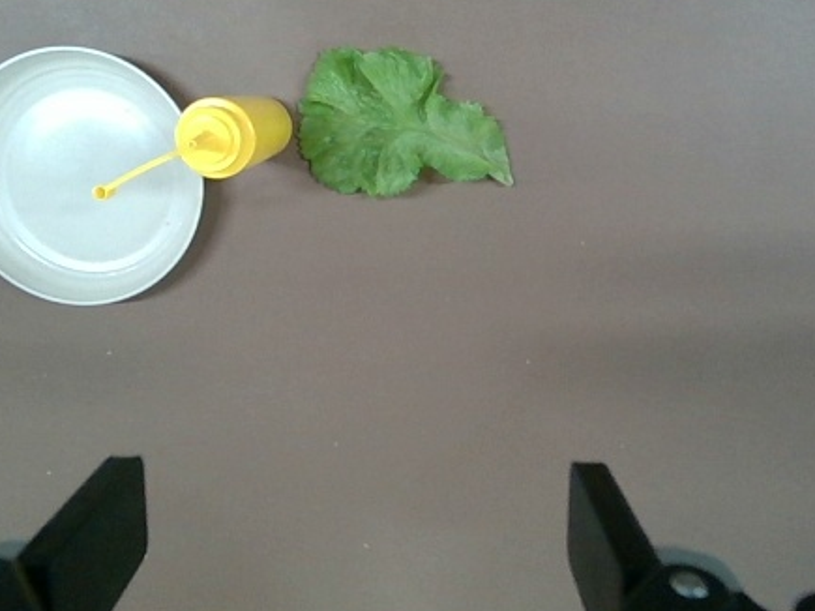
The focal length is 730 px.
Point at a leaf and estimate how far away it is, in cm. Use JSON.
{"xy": [379, 122], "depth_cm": 54.9}
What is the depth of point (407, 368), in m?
0.591
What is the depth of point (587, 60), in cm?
54.8
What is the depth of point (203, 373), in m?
0.597
